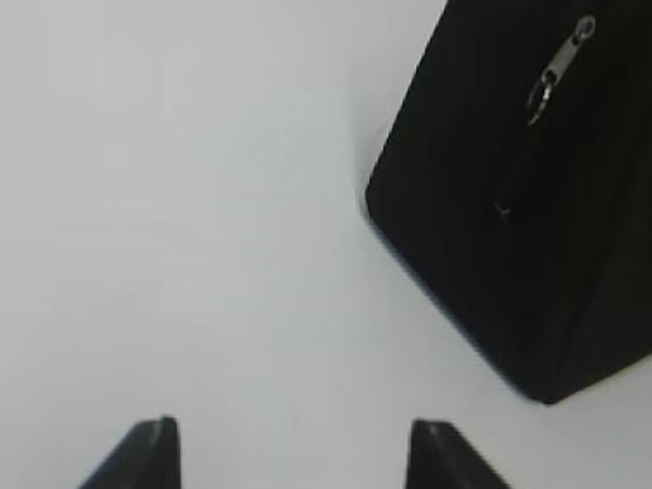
The spot at <118, 4> sits 586 millimetres from the camera.
From the lens, the bag at pixel <588, 196> is about 355 millimetres away.
Between the spot at <380, 172> and the silver zipper at pixel <559, 70>, the one closer to the camera is the silver zipper at pixel <559, 70>.
